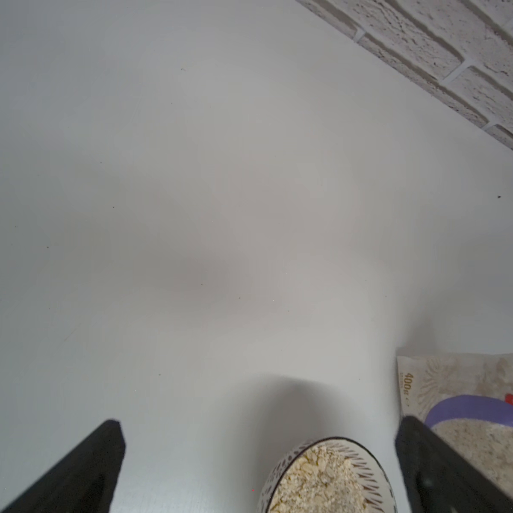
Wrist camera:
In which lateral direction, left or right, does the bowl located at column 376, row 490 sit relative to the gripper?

right

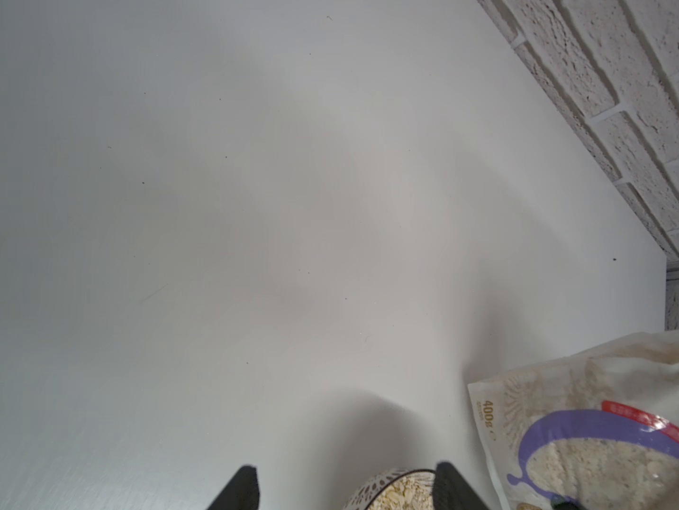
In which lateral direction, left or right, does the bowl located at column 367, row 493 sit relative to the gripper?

right

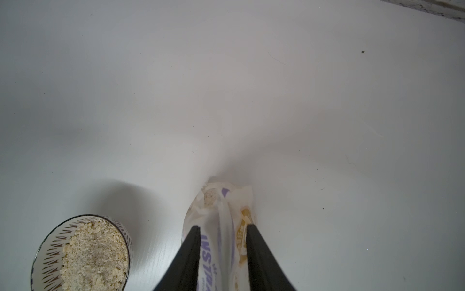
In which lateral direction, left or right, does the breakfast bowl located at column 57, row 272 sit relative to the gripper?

left

